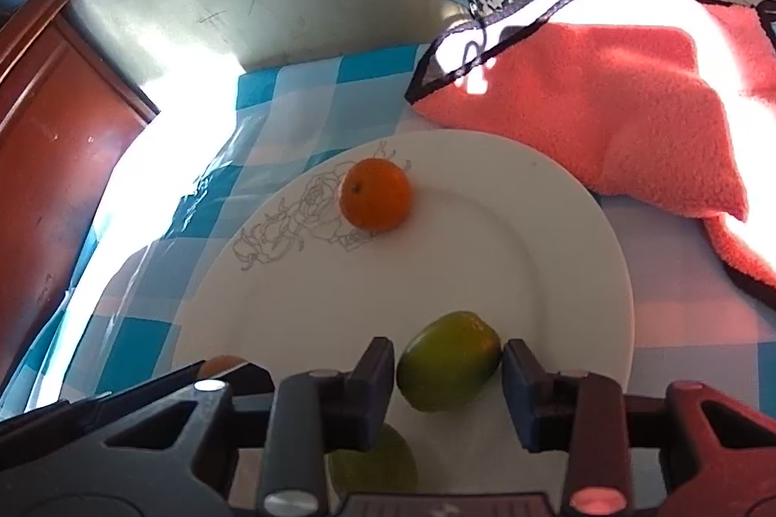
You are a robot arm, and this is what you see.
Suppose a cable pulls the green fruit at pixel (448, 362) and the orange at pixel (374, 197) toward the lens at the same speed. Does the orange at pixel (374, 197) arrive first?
no
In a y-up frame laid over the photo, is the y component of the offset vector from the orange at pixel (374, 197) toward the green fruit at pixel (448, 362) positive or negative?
negative
